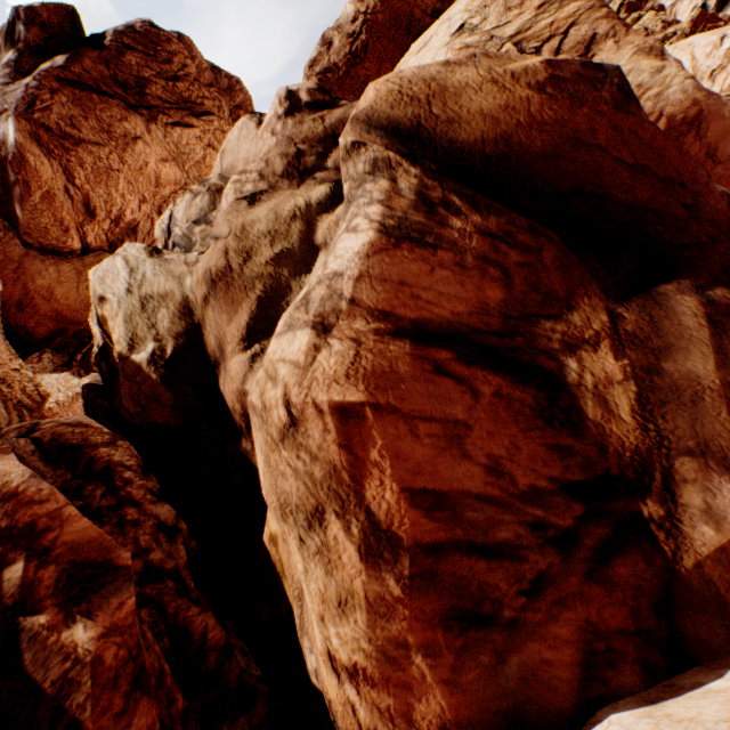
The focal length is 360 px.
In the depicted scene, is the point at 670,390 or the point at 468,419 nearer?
the point at 468,419

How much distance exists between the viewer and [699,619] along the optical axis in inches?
155

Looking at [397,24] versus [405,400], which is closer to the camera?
[405,400]

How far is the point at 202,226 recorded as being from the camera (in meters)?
10.5

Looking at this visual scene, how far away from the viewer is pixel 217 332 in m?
6.88

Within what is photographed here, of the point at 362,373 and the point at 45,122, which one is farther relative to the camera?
the point at 45,122

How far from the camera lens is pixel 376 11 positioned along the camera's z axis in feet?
145

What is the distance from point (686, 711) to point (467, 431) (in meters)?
2.66

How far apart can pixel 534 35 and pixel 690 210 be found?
32.3 m

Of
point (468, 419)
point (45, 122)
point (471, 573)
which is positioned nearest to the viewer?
point (471, 573)

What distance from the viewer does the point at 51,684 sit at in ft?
9.81

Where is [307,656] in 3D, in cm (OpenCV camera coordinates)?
(-73, 372, 466)

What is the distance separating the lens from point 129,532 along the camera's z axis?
562 cm

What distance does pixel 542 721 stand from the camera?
349cm

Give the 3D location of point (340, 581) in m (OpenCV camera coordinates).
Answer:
(-0.23, 2.03, 3.43)

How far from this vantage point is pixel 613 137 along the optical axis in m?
5.32

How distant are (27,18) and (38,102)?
7.15 m

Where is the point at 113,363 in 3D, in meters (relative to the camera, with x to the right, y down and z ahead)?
(-6.41, -0.04, 9.30)

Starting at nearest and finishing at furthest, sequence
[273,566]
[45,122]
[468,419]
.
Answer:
[468,419] < [273,566] < [45,122]

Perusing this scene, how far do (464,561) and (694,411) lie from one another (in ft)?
11.0

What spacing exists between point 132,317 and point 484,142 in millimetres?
7400

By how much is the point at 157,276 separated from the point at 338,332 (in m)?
5.92

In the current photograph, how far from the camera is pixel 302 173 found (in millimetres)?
7715
